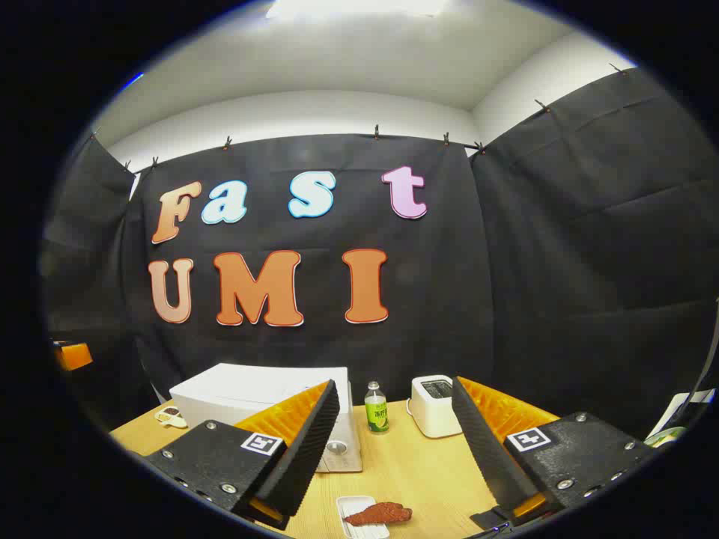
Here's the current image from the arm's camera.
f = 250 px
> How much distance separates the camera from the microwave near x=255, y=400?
About 42 centimeters.
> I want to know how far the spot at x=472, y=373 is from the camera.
About 92 centimeters.
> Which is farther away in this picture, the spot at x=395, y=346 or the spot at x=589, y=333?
I'd go with the spot at x=395, y=346.
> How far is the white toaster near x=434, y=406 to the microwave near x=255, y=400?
Somewhere around 45 centimeters.
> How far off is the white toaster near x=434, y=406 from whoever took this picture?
Maybe 51 centimeters.
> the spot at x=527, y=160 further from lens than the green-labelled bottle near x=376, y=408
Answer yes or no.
yes
